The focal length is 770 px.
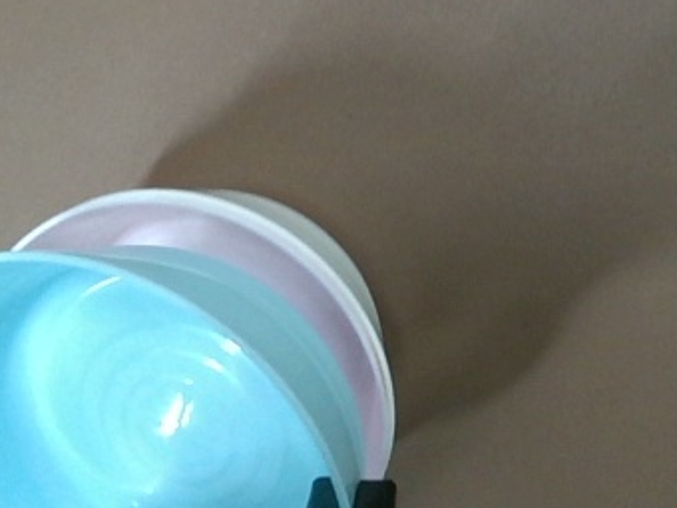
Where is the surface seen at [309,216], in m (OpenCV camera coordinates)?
(-0.009, -0.012, 0.242)

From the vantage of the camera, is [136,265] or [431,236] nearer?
[136,265]

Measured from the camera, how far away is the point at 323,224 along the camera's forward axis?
24.2cm

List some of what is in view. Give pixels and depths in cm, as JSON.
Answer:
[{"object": "blue bowl", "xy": [64, 439], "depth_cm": 21.3}, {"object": "white bowl", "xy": [323, 248], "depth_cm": 23.8}, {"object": "pink bowl", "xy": [263, 259], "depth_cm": 22.0}]

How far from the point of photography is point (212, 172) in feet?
0.805

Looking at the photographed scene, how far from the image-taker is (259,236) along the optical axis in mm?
226

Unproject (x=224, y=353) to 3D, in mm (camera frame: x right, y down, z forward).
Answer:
(-29, 26, 203)

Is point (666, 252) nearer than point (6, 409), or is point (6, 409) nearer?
point (6, 409)

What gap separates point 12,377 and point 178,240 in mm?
55

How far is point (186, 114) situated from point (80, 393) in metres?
0.088

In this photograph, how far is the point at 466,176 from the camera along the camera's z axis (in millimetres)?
232

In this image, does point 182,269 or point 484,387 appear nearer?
point 182,269

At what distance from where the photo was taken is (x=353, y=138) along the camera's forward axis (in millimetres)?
232

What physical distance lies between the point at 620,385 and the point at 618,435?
0.018m

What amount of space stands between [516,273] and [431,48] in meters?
0.073

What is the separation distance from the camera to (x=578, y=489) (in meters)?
0.254

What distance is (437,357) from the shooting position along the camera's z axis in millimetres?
250

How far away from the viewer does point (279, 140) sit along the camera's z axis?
0.237 metres
